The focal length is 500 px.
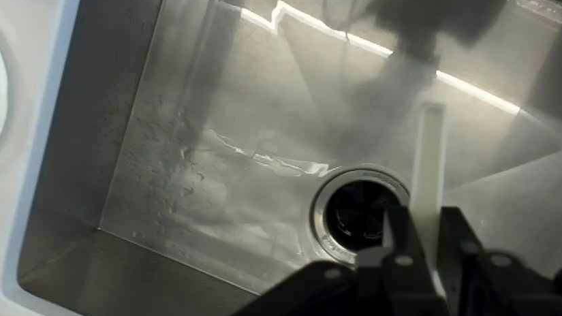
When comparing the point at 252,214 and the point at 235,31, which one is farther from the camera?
the point at 252,214

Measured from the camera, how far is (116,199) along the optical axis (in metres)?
0.61

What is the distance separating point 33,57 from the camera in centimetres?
39.7

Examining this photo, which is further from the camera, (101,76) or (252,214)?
(252,214)

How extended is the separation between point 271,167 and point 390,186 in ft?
0.44

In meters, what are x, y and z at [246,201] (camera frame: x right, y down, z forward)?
(-0.039, 0.050, 0.580)

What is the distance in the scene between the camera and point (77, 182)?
20.32 inches

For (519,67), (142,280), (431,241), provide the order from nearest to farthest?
(431,241) < (519,67) < (142,280)

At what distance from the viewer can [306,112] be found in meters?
0.54

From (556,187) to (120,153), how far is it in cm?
48.4

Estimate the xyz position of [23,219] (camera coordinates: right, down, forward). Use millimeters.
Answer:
(-216, 53, 445)

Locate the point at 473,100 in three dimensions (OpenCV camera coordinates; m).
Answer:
(0.198, -0.060, 0.503)

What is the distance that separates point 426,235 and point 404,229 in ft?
0.05

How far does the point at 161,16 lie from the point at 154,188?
0.19 metres

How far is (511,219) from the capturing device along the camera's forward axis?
522mm

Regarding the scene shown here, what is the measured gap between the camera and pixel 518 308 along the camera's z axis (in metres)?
0.10

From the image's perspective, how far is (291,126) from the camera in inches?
21.64

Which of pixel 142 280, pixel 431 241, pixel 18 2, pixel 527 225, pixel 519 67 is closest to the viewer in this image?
pixel 431 241

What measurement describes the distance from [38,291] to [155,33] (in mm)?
281

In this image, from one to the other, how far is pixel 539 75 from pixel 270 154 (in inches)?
11.48

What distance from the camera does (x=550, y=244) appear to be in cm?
51.8

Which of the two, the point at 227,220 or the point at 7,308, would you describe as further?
the point at 227,220

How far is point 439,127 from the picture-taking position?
0.16 metres
